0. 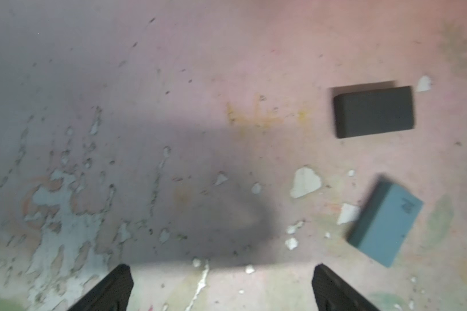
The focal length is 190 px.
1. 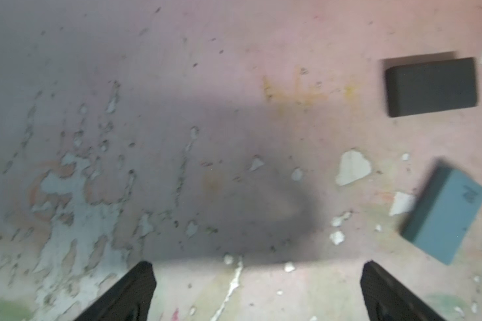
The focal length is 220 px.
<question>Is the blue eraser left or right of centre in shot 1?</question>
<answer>right</answer>
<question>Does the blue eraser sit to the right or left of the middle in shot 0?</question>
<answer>right</answer>
